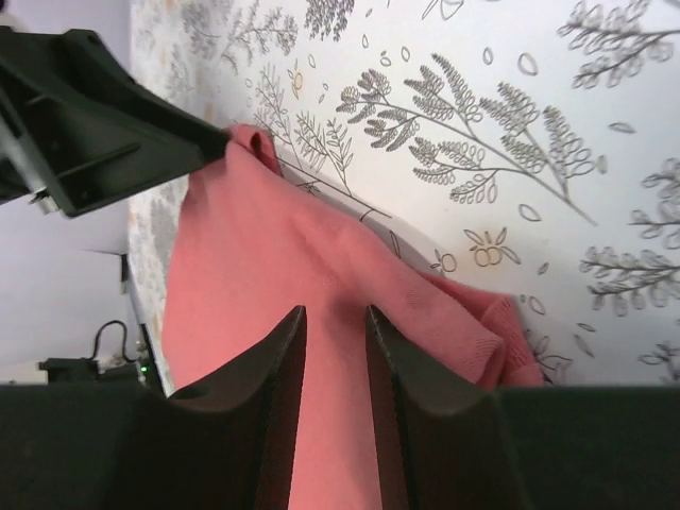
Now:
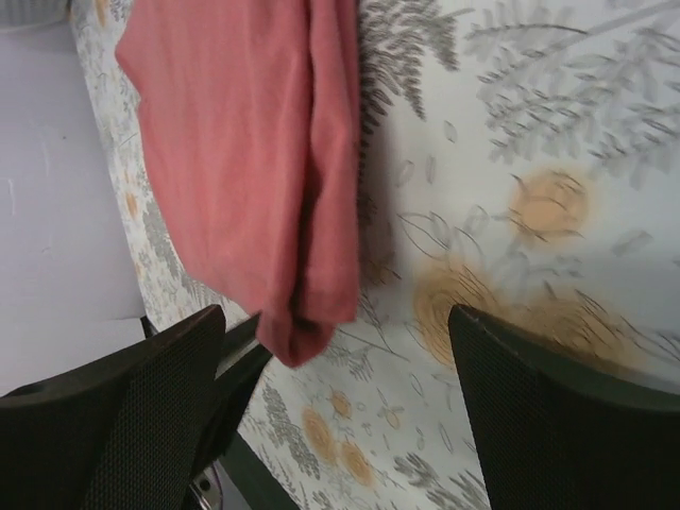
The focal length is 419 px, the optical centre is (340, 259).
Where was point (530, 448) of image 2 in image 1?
on the gripper
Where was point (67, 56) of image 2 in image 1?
out of view
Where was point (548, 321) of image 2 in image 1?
out of view
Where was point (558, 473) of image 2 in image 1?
on the gripper
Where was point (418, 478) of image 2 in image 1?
out of view
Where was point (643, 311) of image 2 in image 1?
out of view
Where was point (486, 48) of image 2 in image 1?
out of view
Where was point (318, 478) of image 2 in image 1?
out of view
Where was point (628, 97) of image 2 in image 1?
out of view
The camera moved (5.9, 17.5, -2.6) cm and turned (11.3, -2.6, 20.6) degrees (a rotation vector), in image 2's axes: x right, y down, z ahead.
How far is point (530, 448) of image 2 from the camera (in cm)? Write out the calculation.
Same point in image 1: it moves with the camera, so can't triangulate
Depth ≈ 8.7 cm
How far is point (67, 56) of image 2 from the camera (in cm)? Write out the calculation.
Same point in image 1: out of view, so can't triangulate
Depth ≈ 68.0 cm
